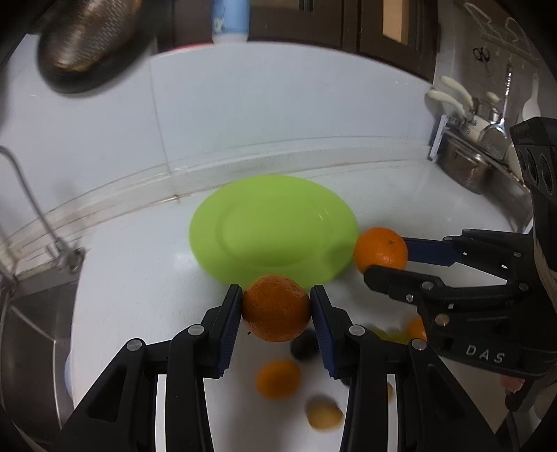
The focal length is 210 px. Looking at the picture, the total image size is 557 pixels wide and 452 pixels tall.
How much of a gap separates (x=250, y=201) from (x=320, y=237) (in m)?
0.120

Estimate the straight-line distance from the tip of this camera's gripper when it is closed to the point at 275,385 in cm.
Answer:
7.7

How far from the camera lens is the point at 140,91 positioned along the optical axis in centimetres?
20.8

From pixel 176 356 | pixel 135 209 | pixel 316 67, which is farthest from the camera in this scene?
pixel 135 209

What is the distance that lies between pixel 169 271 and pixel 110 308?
0.094m

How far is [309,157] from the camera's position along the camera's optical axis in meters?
0.390

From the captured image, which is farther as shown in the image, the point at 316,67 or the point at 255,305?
the point at 316,67

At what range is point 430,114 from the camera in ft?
1.384

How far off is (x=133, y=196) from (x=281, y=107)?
0.960ft

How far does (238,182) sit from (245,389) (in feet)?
0.938

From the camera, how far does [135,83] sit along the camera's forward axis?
19.5 centimetres

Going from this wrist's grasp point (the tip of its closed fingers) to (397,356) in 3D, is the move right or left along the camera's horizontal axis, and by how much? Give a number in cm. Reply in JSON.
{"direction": "right", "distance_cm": 4.5}

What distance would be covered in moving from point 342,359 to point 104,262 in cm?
32.3

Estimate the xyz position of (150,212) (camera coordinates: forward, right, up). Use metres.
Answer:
(0.312, -0.209, 0.038)

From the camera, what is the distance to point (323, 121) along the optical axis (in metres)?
0.358

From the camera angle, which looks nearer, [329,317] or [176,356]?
[176,356]

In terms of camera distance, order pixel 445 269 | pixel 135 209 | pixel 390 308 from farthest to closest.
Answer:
pixel 135 209 → pixel 445 269 → pixel 390 308

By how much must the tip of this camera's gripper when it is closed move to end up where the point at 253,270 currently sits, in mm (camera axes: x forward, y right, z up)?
(96, -24, -3)

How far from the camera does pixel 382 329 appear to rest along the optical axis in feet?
0.607

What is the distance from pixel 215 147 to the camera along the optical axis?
32.4cm

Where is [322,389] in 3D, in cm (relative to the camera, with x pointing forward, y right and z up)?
(14.7, 4.0, -13.3)

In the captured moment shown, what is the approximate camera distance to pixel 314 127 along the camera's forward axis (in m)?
0.362

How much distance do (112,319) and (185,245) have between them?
0.450 feet

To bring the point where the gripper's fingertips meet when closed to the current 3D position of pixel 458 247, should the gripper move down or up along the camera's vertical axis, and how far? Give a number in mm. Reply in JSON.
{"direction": "up", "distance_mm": 27}

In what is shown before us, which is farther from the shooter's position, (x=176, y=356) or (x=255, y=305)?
(x=255, y=305)

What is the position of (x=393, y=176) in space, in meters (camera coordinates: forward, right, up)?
(0.417, 0.266, 0.135)

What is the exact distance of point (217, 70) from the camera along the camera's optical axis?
23.4 centimetres
